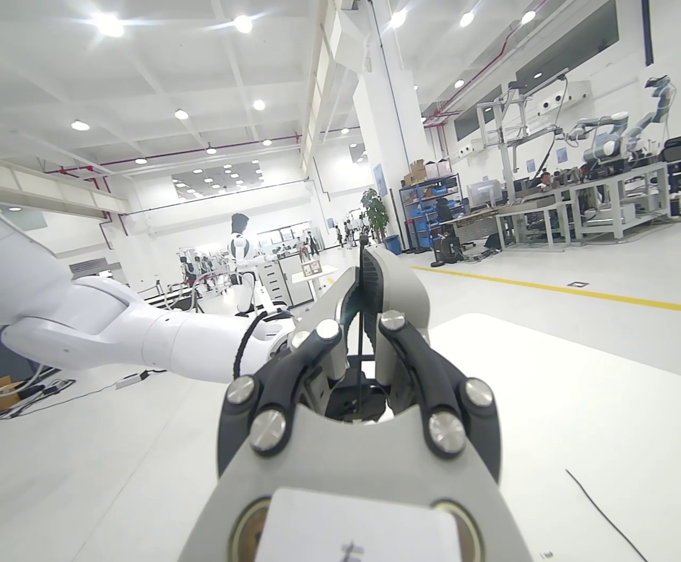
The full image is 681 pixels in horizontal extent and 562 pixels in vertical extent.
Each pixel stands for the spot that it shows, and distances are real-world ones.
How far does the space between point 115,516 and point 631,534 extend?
1987mm

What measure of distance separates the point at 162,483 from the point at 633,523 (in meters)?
1.918

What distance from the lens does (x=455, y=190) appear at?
451.2 centimetres

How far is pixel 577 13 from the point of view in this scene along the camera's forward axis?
4.434 m

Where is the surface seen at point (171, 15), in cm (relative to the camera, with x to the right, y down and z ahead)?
(-276.3, -361.6, 343.6)

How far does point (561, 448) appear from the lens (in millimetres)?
333

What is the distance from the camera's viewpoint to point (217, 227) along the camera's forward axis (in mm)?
6566

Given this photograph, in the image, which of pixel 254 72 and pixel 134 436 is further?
pixel 254 72

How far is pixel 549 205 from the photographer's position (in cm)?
324.6

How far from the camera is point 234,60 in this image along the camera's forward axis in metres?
4.378

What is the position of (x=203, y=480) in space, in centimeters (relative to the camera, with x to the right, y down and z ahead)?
(-81.0, 111.9, 121.9)

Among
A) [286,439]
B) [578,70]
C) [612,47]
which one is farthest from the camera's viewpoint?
[578,70]

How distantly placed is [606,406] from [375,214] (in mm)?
5342

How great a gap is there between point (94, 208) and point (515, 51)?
35.158 ft

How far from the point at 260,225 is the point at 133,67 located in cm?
364.3

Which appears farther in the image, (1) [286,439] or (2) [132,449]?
(2) [132,449]

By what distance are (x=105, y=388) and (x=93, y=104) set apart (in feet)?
16.328

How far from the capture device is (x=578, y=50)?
460.9 cm

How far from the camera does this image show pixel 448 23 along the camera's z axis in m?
4.581

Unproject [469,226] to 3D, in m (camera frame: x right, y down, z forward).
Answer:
(1.880, -0.635, 4.090)

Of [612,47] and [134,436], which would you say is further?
[612,47]

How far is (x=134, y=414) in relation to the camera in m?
2.021

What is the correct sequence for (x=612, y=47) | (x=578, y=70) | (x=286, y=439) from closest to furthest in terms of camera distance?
1. (x=286, y=439)
2. (x=612, y=47)
3. (x=578, y=70)
